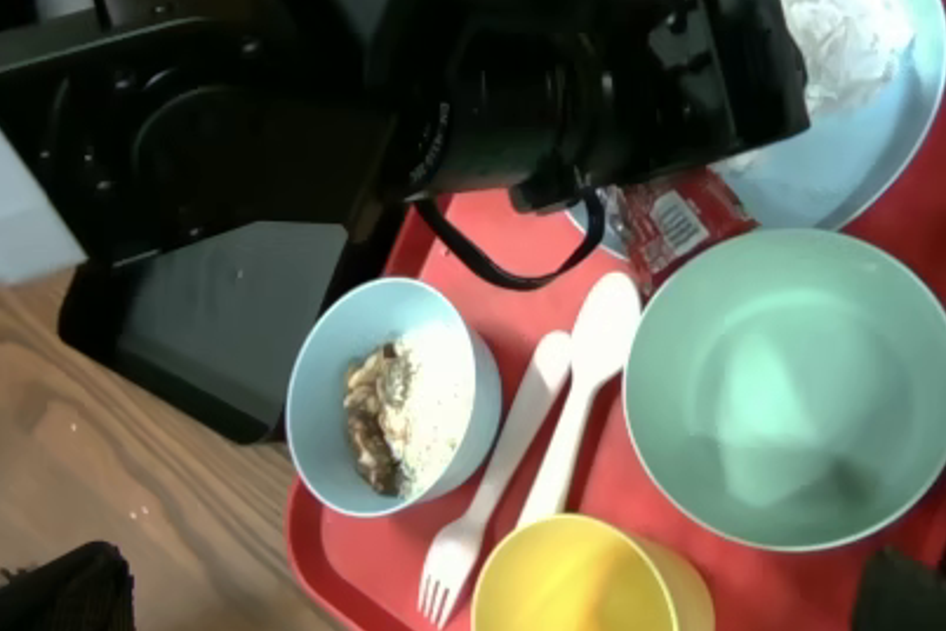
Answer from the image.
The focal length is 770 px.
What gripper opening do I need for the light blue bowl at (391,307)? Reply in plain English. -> To grasp the light blue bowl at (391,307), the gripper must open about 114mm.
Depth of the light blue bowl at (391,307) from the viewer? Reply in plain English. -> From where the picture was taken, the light blue bowl at (391,307) is about 408mm away.
